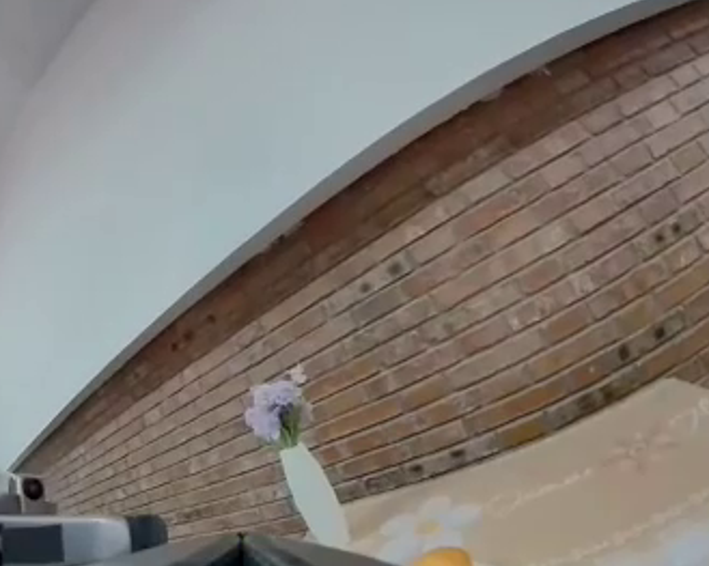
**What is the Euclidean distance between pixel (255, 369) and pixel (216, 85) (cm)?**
Around 84.3 cm

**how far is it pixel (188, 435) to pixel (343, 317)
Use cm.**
Around 69.4 cm

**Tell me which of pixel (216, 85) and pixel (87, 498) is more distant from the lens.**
Pixel (87, 498)

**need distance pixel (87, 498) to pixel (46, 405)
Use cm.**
Around 60.1 cm

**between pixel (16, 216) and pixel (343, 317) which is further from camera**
Pixel (16, 216)

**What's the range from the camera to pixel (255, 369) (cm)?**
Around 90.7 cm

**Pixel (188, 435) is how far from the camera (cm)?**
Around 94.1 cm

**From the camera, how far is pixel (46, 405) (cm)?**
Around 99.5 cm

